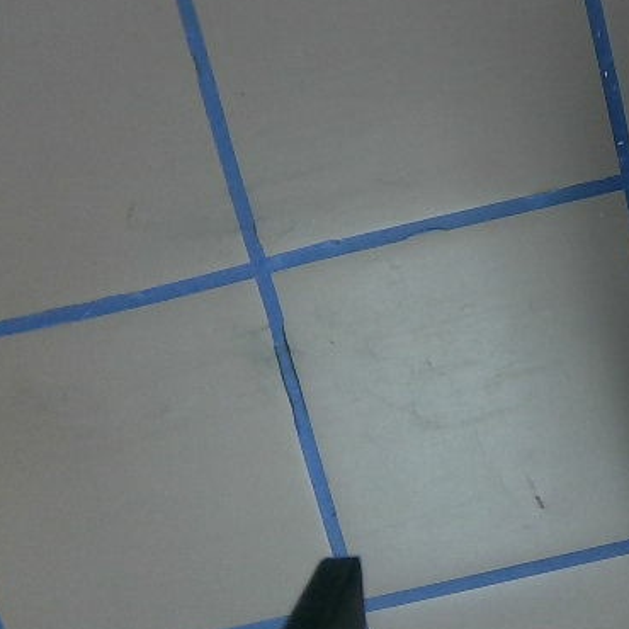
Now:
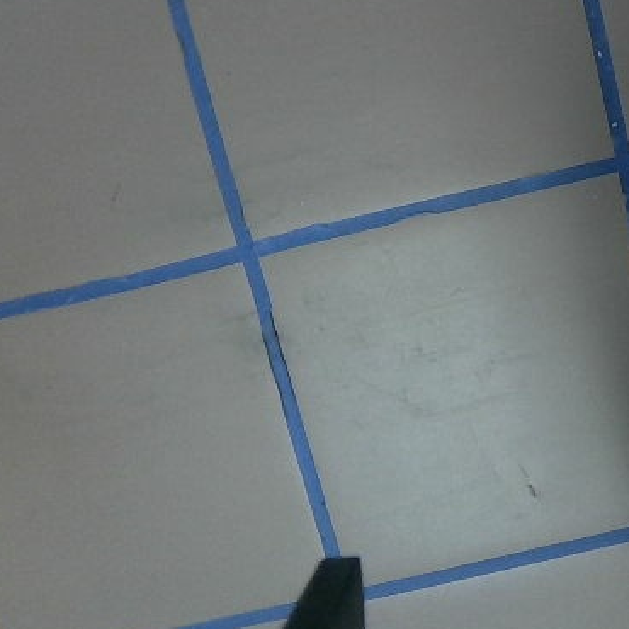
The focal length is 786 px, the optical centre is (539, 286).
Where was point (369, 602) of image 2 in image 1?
[376, 611]
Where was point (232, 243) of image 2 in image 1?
[245, 259]
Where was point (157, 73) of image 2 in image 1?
[172, 93]
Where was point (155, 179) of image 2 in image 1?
[170, 196]
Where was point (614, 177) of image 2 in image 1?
[620, 194]
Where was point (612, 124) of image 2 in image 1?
[618, 143]
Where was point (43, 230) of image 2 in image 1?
[59, 246]
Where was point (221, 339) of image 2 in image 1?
[234, 353]
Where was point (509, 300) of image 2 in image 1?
[516, 314]
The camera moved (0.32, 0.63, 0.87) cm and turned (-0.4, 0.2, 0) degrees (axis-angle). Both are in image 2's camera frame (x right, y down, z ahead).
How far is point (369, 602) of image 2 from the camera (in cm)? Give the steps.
Same point in image 1: (376, 611)
Lens distortion: small
Without the rotation = (376, 611) rotated by (0.4, -0.2, 0) degrees = (374, 605)
Shift in x = 374 - 369 = 5 px, too small to triangulate
Depth ≈ 52.6 cm
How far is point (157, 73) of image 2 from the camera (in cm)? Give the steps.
Same point in image 1: (172, 93)
Lens distortion: small
Without the rotation = (172, 93) rotated by (0.4, -0.2, 0) degrees = (168, 87)
Shift in y = 87 - 73 = 14 px
Pixels from centre = 87 - 286 = -199 px
Depth = (focal length * move down - pixels from centre * move ahead) / shift = (786 * 0.63 - (-199) * 0.87) / 14 = (495.18 - (-173.13)) / 14 = 668.31 / 14 = 47.7 cm
